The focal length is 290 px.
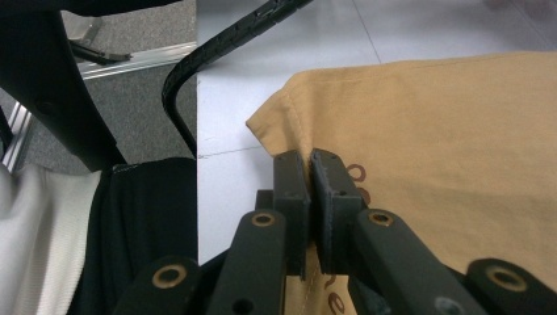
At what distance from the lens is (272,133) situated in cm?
12.7

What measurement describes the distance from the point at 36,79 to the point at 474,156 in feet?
1.137

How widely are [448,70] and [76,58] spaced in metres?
1.280

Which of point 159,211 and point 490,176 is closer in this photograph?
point 490,176

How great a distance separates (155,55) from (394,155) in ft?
3.776

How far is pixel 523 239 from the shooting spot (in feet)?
0.313

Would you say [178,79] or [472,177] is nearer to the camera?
[472,177]

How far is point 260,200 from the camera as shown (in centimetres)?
8.9

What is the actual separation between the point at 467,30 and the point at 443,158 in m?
0.103

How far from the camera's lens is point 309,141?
0.387ft

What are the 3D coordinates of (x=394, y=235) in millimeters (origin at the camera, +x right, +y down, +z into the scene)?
(26, 17, 63)

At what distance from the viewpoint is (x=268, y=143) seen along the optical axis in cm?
12.7

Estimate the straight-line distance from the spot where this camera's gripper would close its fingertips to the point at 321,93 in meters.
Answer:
0.047

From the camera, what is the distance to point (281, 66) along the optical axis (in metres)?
0.169

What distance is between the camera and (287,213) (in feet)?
0.252

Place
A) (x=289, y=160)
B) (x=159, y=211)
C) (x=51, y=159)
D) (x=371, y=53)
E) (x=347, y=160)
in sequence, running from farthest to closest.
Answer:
(x=51, y=159)
(x=159, y=211)
(x=371, y=53)
(x=347, y=160)
(x=289, y=160)

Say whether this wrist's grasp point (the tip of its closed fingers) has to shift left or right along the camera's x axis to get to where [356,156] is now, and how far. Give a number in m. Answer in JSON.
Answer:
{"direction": "right", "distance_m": 0.024}

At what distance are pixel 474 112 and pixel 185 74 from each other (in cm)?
15.7

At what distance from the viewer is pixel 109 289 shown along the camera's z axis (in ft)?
0.648

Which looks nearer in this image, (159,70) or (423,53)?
(423,53)

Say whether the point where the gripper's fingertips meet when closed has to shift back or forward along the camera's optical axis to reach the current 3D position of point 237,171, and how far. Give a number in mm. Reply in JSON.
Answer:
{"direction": "forward", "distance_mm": 28}

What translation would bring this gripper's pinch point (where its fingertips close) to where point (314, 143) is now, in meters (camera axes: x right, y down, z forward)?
(0.007, -0.012, 0.010)

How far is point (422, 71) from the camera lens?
150 millimetres

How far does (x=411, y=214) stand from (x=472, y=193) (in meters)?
0.026

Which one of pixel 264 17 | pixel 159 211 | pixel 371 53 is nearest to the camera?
pixel 264 17

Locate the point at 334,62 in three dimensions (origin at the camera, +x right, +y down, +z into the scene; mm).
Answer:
(33, -55, 167)

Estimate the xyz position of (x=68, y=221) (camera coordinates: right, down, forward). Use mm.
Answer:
(-164, 50, 222)
